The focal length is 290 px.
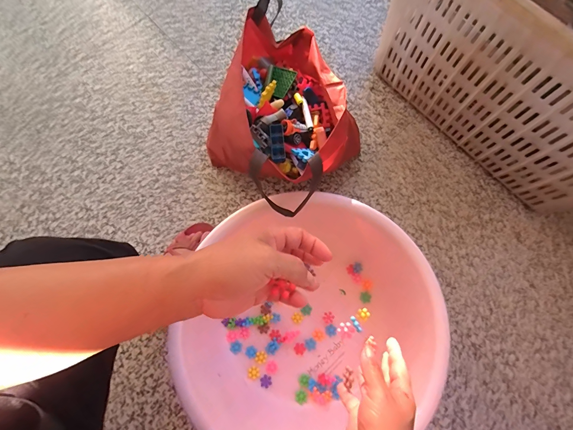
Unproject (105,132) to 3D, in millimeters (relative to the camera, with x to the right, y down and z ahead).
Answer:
(-505, -231, 810)

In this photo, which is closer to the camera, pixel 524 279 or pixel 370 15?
pixel 524 279

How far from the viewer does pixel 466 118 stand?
26.55 inches

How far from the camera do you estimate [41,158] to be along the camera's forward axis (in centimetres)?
79.1

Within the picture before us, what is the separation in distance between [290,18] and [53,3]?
75.6 centimetres

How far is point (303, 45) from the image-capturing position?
0.624m

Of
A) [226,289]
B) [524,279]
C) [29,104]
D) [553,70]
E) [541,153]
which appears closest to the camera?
[226,289]

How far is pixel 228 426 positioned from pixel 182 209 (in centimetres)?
50.1

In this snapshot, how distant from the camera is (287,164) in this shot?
0.554m

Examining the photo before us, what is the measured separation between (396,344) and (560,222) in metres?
0.695

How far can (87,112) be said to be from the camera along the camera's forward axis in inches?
32.51

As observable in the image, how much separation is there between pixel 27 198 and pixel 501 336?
122.3 cm

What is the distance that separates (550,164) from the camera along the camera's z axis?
598 millimetres

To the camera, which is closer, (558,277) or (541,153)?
(541,153)

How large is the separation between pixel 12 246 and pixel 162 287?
0.677 ft

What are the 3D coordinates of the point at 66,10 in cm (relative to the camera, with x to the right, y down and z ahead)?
(-69.6, -64.7, 92.0)

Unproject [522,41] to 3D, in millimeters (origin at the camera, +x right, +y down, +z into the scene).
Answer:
(397, -291, 489)

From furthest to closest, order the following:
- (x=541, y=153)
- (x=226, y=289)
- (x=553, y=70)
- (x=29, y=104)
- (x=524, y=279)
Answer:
(x=29, y=104) > (x=524, y=279) > (x=541, y=153) > (x=553, y=70) > (x=226, y=289)

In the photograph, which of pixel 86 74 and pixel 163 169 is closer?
pixel 163 169

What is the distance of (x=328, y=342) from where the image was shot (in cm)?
66.2

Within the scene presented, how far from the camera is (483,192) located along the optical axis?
2.492 ft

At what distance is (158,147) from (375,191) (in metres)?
0.596

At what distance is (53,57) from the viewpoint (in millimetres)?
882
